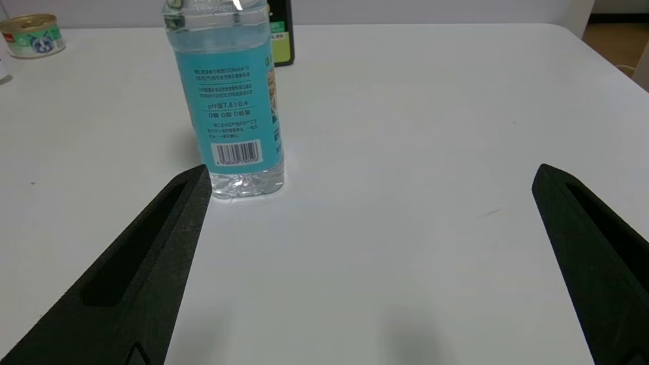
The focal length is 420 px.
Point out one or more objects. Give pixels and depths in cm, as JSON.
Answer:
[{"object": "can", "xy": [31, 34], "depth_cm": 54.0}]

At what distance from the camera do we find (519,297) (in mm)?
247

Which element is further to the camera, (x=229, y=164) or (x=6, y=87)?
(x=6, y=87)

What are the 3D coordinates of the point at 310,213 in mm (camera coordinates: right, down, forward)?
(-10, 23, 310)

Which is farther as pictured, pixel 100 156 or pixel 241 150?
pixel 100 156

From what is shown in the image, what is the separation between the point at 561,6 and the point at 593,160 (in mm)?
352

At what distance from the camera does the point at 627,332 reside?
2.94 inches

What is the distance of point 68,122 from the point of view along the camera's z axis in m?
0.422

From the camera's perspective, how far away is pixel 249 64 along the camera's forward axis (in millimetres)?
262

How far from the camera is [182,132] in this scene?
15.91 inches

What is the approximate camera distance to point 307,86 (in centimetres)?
47.1

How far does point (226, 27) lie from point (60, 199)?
200 millimetres

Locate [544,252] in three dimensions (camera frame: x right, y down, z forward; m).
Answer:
(0.145, 0.046, 0.274)

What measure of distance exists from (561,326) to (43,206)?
366mm

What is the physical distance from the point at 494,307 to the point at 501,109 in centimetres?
24.4

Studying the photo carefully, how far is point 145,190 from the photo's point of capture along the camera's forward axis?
13.24 inches

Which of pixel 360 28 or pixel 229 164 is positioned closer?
pixel 229 164

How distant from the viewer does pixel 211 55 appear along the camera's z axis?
9.99 inches
